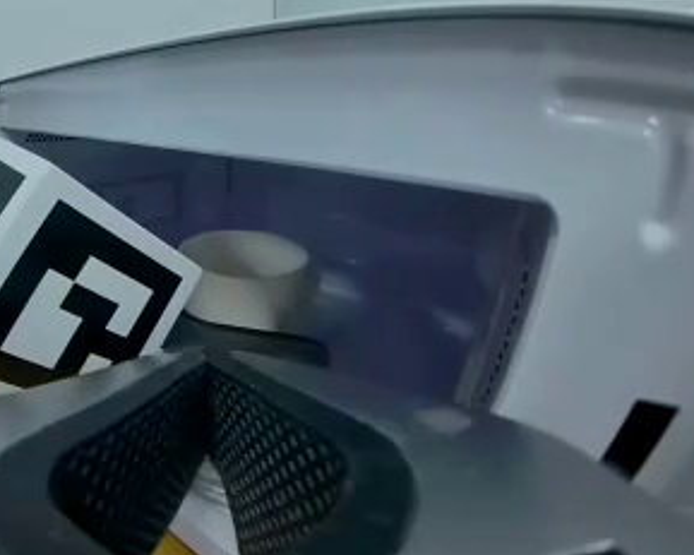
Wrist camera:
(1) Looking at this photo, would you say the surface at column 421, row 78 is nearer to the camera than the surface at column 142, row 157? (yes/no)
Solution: Yes.
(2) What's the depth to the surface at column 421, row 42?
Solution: 6.2 centimetres.
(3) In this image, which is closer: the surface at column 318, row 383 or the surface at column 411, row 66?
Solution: The surface at column 411, row 66.
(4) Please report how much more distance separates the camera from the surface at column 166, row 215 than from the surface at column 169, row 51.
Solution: 28.2 centimetres.
